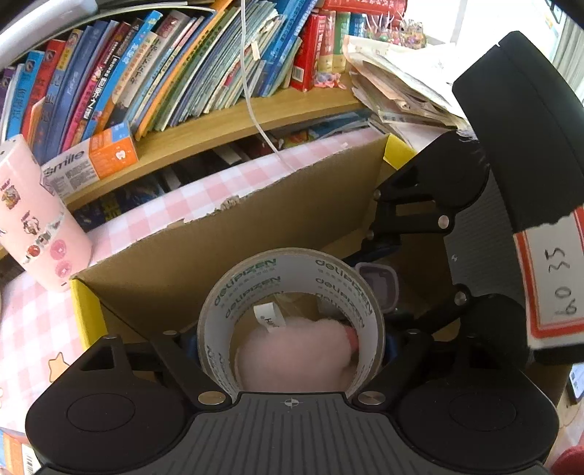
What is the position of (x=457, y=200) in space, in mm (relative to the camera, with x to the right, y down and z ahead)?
(82, -26, 116)

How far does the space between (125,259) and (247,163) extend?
0.838 ft

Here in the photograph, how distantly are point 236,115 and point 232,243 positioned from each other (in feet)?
0.883

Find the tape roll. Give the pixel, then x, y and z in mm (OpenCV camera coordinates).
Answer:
[292,292], at (0, 22, 149)

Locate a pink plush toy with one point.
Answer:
[295,354]

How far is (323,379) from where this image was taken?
0.122m

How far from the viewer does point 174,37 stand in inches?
9.40

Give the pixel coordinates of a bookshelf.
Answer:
(204,124)

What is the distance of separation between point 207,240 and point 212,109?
0.967ft

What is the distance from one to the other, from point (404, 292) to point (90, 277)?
0.253 m

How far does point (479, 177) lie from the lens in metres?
0.102

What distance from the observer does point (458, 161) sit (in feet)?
0.373

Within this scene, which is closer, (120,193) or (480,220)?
(480,220)

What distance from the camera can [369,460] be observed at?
0.039 meters

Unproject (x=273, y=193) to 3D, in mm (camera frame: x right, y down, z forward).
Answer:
(-12, -36, 163)

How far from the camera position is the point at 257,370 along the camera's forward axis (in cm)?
12.7

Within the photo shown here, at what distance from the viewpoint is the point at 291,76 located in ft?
1.316

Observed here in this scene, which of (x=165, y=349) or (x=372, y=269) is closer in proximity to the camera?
(x=165, y=349)

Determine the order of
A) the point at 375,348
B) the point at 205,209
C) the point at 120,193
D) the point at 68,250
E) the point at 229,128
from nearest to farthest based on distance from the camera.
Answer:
the point at 375,348 → the point at 68,250 → the point at 205,209 → the point at 229,128 → the point at 120,193

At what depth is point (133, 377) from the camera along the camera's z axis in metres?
0.061
